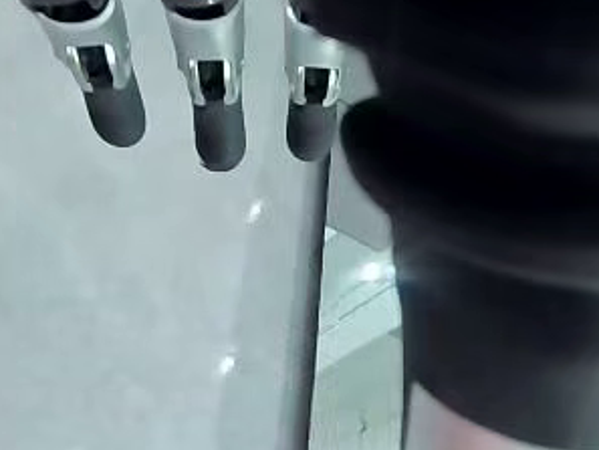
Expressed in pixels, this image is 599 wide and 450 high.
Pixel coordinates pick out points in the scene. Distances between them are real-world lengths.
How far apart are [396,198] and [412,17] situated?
0.054 feet

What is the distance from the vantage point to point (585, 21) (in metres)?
0.045

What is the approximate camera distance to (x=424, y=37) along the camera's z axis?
0.052 metres

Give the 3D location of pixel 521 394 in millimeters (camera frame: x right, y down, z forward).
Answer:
(20, 15, 55)

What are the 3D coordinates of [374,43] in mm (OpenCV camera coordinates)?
(7, -17, 58)

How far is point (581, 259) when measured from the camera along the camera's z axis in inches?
1.91

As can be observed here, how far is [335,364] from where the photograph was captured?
0.300 meters

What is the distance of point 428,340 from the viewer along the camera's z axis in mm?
62

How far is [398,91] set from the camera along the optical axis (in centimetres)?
5.8

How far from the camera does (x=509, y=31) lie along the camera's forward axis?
4.7 cm

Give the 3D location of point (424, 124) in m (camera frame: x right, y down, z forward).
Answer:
(0.012, -0.009, 0.057)

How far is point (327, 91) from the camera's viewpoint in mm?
162

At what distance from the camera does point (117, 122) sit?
17.4 centimetres
